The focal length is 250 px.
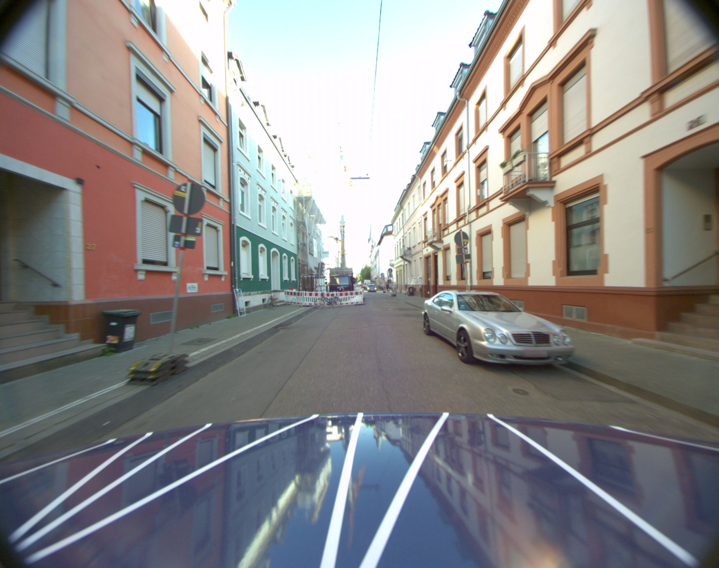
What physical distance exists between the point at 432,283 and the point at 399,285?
699 inches

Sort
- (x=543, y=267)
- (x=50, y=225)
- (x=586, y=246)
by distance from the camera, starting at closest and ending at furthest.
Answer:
(x=50, y=225) < (x=586, y=246) < (x=543, y=267)

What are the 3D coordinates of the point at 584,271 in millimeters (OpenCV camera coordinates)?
(6324, -445, 7136)

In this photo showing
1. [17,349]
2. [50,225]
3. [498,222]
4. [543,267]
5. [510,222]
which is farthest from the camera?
[498,222]

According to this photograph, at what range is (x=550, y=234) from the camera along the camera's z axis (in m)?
8.02

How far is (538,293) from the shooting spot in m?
8.47

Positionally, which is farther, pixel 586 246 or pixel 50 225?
pixel 586 246

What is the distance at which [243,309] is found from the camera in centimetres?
1173

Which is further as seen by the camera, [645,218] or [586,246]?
[586,246]

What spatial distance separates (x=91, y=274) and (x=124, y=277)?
78 centimetres

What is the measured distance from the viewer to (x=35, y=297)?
4.97m

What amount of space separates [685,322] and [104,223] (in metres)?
12.7

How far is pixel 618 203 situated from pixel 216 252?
1288 cm

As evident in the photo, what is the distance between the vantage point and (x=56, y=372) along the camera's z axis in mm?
4426

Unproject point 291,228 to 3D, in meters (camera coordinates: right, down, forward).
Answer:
(-6.21, -5.19, 22.51)

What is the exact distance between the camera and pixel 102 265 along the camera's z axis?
18.9ft

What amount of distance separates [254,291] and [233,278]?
2.34 metres

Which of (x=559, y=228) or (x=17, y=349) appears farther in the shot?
(x=559, y=228)

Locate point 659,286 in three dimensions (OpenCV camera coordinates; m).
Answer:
(6.12, -0.01, 5.18)

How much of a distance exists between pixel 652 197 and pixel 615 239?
1045mm

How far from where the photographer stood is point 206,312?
9.41 metres

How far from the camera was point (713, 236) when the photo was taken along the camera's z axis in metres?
5.19

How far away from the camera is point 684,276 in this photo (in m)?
5.21
